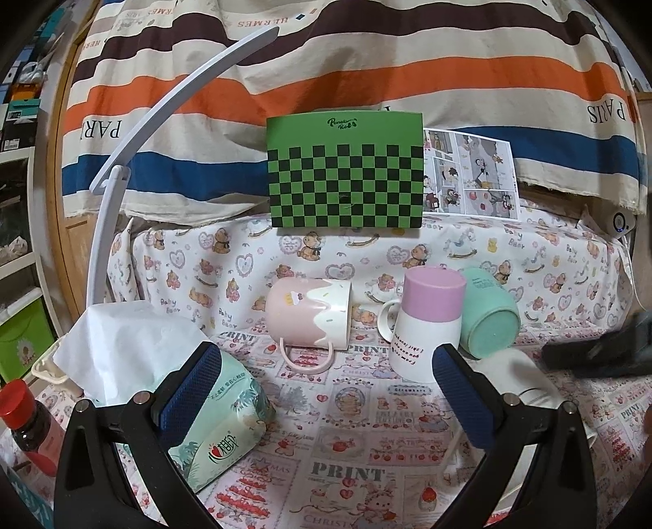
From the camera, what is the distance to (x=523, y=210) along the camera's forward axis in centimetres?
34.6

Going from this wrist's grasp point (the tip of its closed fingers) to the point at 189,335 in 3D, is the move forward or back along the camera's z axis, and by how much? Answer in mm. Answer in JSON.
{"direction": "forward", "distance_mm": 49}

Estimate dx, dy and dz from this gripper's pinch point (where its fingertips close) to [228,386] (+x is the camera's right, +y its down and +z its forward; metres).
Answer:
(-0.074, 0.053, 0.039)

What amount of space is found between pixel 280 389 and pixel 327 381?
0.163ft

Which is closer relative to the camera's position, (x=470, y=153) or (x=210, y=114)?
(x=210, y=114)

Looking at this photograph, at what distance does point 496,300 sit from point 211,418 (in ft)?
0.944

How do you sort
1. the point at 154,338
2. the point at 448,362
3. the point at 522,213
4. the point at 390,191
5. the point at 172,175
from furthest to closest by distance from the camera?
the point at 522,213, the point at 172,175, the point at 390,191, the point at 154,338, the point at 448,362

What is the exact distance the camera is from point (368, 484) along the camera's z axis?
0.426ft

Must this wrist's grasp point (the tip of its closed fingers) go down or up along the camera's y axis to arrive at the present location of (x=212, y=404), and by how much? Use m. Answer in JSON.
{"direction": "down", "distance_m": 0.063}

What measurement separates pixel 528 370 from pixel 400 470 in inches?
7.92

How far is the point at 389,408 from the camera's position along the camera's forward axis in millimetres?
202

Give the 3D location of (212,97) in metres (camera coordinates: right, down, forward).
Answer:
(-0.160, -0.250, 0.268)

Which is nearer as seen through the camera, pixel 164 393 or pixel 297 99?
pixel 164 393

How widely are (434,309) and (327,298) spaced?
0.362 feet

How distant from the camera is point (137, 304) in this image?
0.177 m

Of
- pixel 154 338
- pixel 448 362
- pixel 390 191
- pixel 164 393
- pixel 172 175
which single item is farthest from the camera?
pixel 172 175

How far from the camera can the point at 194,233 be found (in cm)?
33.3

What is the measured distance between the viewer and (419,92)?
32.9cm

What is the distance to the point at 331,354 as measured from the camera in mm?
256

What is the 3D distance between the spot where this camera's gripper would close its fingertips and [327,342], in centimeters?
14.1

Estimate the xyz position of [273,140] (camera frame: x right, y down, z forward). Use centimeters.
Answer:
(-5.7, -14.7, 24.9)

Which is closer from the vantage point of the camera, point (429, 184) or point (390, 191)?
point (390, 191)

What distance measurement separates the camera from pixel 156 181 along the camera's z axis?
300mm

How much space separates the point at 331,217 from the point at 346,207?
0.77 inches

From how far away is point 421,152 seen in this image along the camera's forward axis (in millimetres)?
234

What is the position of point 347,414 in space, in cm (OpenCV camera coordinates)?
(2.1, 12.8, 20.0)
